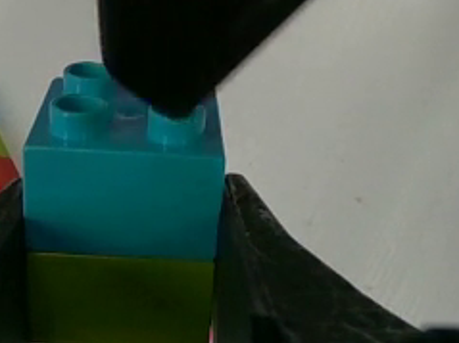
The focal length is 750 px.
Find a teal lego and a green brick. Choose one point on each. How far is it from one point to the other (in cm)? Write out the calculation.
Teal lego: pixel (123, 179), depth ≈ 11.6 cm
Green brick: pixel (127, 303), depth ≈ 12.6 cm
Offset in the image plane ≈ 2.2 cm
Depth offset = 12.6 − 11.6 = 1.0 cm
Total distance = √(offset in the image plane² + depth offset²) = √(2.2² + 1.0²) = 2.4 cm
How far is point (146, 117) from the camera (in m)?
0.125
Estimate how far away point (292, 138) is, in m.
0.357
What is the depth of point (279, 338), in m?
0.073
